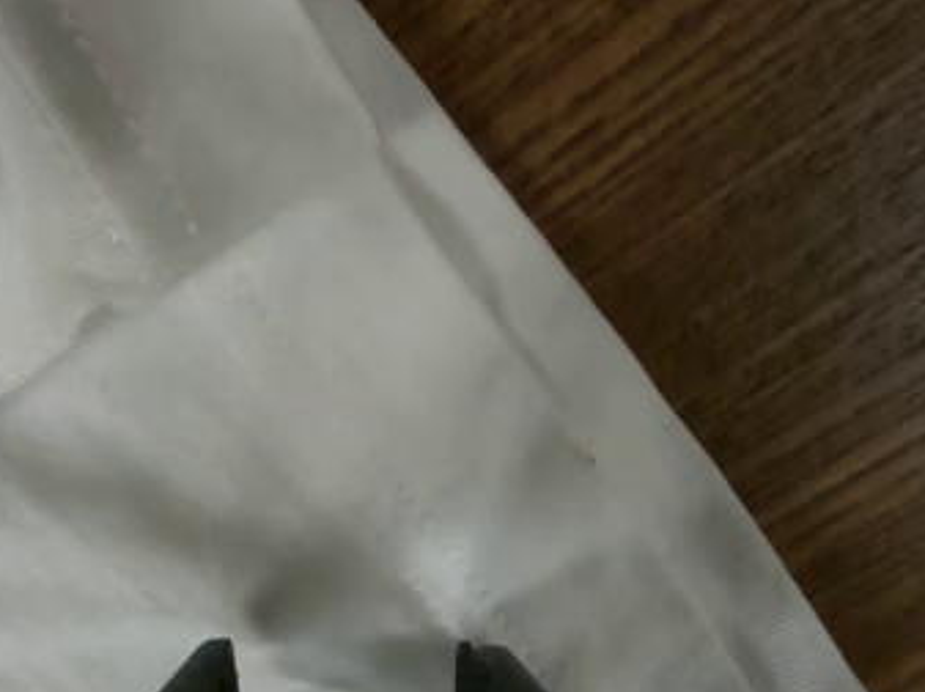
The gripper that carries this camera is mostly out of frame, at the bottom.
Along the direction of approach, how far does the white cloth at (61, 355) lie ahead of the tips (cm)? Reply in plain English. Roughly 1.8 cm ahead of the tips.
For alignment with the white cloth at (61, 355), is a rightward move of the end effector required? no
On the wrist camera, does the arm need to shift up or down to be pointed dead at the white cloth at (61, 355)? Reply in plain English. Needs to go up.
